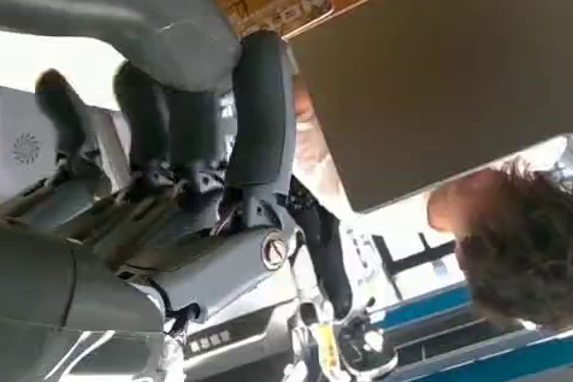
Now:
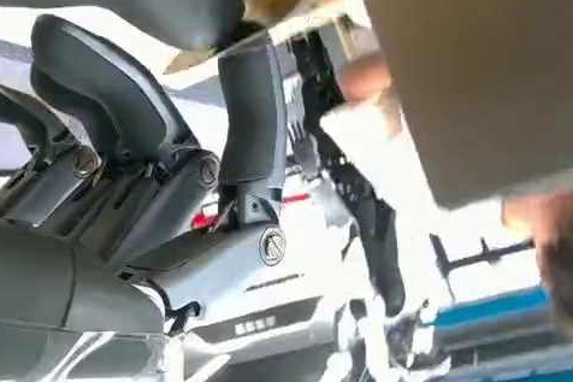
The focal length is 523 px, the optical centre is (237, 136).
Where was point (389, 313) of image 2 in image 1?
[338, 316]
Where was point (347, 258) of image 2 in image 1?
[295, 264]
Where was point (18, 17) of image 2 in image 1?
out of view
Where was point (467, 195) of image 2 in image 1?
[382, 199]
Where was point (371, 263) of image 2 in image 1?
[318, 269]
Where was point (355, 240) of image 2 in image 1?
[302, 247]
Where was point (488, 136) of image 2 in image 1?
[388, 148]
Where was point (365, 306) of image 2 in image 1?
[315, 312]
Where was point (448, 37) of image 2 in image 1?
[355, 70]
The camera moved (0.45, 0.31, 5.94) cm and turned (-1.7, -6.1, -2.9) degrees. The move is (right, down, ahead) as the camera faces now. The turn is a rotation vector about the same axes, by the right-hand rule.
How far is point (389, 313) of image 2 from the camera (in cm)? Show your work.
Same point in image 1: (338, 316)
Lens distortion: small
Without the rotation = (338, 316) rotated by (1.7, 6.1, 2.9) degrees = (387, 310)
Disparity in y = 310 - 313 = -3 px, too small to triangulate
Depth ≈ 188.6 cm
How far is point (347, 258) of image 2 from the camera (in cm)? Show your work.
Same point in image 1: (295, 264)
Lens distortion: small
Without the rotation = (295, 264) rotated by (1.7, 6.1, 2.9) degrees = (345, 254)
Disparity in y = 254 - 258 = -4 px, too small to triangulate
Depth ≈ 189.2 cm
